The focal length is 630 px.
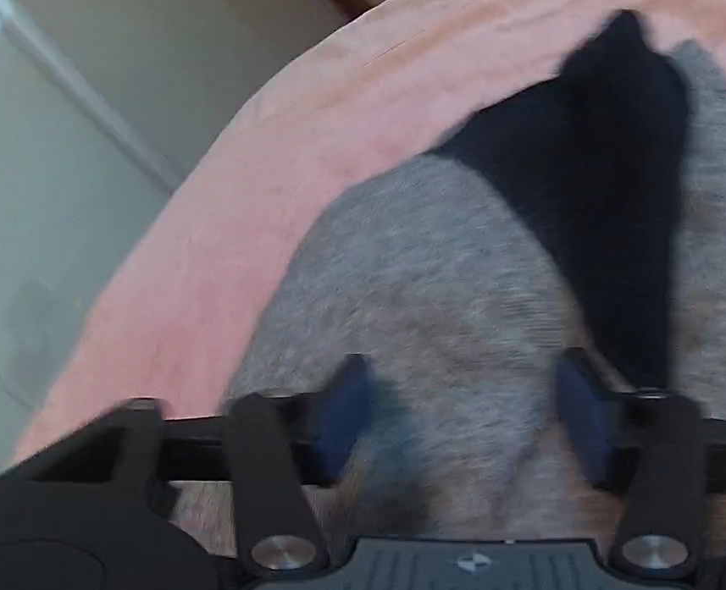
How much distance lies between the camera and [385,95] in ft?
1.42

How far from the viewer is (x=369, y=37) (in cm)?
57.8

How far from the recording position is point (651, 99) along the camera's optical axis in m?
0.15

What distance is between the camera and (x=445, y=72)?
15.08 inches

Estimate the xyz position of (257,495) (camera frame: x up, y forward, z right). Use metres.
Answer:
(-0.024, 0.073, -0.013)

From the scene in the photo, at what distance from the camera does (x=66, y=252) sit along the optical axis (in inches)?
34.52

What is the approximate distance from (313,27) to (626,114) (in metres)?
1.40

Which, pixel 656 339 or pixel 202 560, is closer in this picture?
pixel 202 560

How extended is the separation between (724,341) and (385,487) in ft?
0.26

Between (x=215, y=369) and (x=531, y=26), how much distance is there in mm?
271

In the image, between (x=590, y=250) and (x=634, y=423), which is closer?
(x=634, y=423)

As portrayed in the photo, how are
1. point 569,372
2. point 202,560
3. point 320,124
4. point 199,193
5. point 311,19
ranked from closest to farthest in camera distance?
1. point 202,560
2. point 569,372
3. point 320,124
4. point 199,193
5. point 311,19

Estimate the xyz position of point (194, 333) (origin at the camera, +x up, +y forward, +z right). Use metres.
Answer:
(-0.026, 0.400, -0.110)

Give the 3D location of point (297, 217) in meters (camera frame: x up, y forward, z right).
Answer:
(0.049, 0.403, -0.042)

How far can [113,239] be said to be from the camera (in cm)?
93.8

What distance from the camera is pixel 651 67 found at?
0.477 feet

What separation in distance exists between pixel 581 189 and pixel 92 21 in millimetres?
1095

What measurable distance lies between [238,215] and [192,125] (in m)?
0.69

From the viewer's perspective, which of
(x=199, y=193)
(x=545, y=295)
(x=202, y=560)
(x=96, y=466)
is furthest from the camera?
(x=199, y=193)

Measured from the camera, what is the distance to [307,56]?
72.2 cm

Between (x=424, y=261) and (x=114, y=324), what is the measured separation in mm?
468

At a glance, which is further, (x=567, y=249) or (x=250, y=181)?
(x=250, y=181)

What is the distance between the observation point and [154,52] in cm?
106.8
